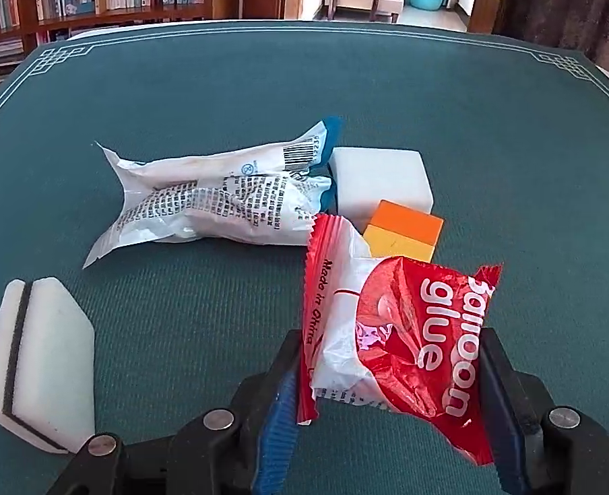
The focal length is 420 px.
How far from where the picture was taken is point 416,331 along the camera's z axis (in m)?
0.105

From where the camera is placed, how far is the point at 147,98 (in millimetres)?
324

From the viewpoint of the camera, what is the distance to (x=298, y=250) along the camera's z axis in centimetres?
21.6

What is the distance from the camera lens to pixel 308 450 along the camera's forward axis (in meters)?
0.147

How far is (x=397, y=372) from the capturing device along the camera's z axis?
101mm

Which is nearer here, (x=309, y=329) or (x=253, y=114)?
(x=309, y=329)

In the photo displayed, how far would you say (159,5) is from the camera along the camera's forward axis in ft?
3.590

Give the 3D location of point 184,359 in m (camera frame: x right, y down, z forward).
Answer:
(-0.054, 0.048, 0.173)

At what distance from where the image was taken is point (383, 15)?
9.432ft

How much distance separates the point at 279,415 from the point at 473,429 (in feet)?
0.169

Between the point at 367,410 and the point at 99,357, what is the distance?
0.122m

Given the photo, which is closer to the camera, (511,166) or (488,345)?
(488,345)

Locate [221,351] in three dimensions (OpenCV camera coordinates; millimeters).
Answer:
(-38, 45, 176)

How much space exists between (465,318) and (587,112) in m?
0.374

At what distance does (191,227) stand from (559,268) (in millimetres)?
201

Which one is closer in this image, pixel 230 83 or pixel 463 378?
pixel 463 378

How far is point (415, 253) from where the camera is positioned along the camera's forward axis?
0.173 m

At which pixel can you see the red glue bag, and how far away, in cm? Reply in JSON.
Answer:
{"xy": [420, 337], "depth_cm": 10.4}
